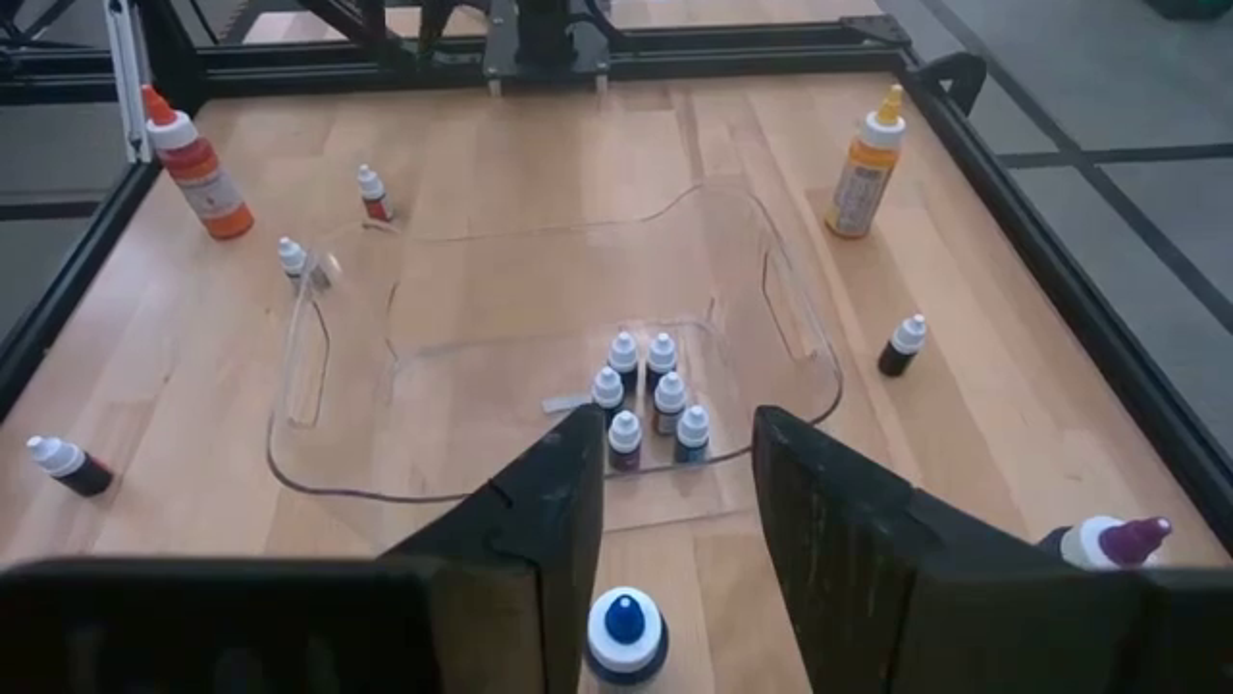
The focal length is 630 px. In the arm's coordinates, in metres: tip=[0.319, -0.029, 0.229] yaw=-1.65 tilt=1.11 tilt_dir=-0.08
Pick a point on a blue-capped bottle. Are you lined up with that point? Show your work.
Blue-capped bottle: pixel (627, 631)
Spot straight below the gripper: below the image
Error right in the image ~ -0.007 m
Error up in the image ~ 0.018 m
Image right, in the arm's axes = (cos(yaw), sin(yaw)) = (cos(-1.65), sin(-1.65)) = (-0.079, -0.997)
Image up, in the arm's axes = (-sin(yaw), cos(yaw)) = (0.997, -0.079)
Move = error right * image right + error up * image up = -0.007 * (-0.079, -0.997) + 0.018 * (0.997, -0.079) = (0.018, 0.006) m
Goal = tip + move = (0.319, -0.029) + (0.018, 0.006) = (0.337, -0.023) m
Distance to move = sqrt(0.018**2 + 0.006**2) = 0.019 m
Lined up (within 0.02 m)? 0.019 < 0.02, so yes
